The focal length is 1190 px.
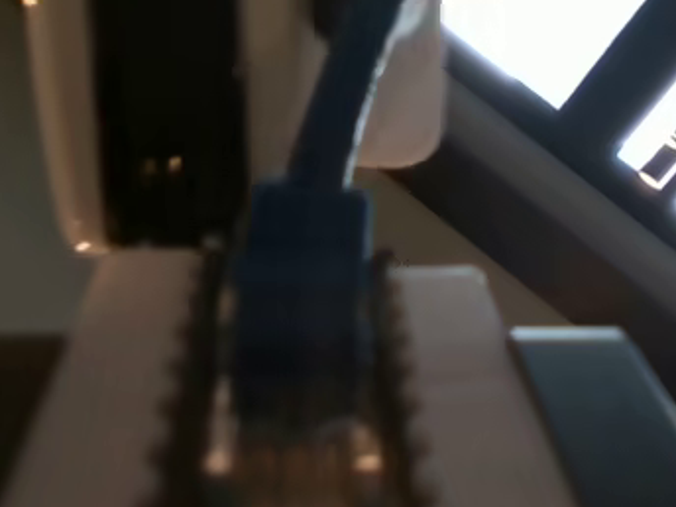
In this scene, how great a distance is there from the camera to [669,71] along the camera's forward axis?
2632 millimetres

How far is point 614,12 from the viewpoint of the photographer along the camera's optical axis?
2617mm

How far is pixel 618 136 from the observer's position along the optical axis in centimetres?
267.9

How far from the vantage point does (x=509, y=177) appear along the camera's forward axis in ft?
8.207

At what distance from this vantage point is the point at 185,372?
0.337 ft

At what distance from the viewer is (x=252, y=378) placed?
4.31 inches

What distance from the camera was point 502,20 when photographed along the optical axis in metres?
2.706

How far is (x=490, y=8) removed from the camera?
2712 mm

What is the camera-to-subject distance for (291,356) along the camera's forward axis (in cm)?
11.2

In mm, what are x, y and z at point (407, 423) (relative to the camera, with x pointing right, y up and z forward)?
(6, -14, 97)
